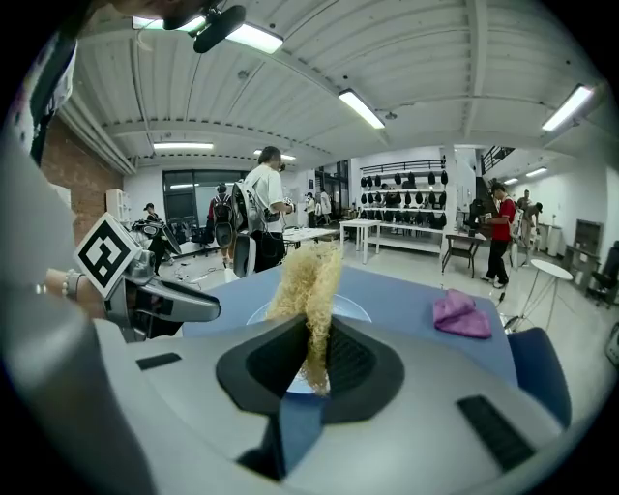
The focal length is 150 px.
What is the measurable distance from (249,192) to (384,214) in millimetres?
2898

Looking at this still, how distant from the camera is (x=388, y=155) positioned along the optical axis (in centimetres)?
380.7

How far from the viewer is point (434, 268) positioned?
2.04 metres

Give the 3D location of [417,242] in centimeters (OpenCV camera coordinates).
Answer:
(229.0, -0.6, 284.4)

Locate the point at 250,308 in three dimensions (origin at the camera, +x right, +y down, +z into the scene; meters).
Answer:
(-0.174, 0.181, 0.357)

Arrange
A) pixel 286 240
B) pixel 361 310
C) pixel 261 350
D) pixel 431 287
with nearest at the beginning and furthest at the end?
pixel 261 350 → pixel 361 310 → pixel 431 287 → pixel 286 240

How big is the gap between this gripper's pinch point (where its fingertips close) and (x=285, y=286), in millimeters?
27

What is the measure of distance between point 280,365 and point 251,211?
3.781 feet

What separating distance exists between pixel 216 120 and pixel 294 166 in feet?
9.44

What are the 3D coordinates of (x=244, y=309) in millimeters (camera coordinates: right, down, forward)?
(-189, 183, 352)

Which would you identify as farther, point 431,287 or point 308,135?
point 308,135

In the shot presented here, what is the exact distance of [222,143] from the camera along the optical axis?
2672 mm

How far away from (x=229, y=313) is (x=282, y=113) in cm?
301.8

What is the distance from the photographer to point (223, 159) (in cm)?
354.8

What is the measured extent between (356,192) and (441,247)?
3.27m

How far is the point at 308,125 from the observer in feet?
8.08

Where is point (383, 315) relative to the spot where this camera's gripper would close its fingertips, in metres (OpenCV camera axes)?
(0.176, 0.126, 0.208)

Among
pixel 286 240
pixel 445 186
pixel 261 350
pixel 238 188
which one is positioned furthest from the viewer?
pixel 445 186

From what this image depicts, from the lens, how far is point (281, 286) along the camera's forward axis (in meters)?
0.12

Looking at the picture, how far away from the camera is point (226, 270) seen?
27.81 inches

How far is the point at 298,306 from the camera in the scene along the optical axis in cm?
11.3

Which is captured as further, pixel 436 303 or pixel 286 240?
pixel 286 240

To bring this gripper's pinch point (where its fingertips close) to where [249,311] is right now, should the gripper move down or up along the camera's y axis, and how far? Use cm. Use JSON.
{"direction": "down", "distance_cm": 13.1}

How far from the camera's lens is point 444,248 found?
2.23m

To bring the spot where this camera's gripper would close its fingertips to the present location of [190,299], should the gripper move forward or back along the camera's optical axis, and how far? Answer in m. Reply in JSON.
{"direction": "forward", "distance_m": 0.032}

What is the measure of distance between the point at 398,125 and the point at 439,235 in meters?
2.43

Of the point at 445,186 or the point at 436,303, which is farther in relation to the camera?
the point at 445,186
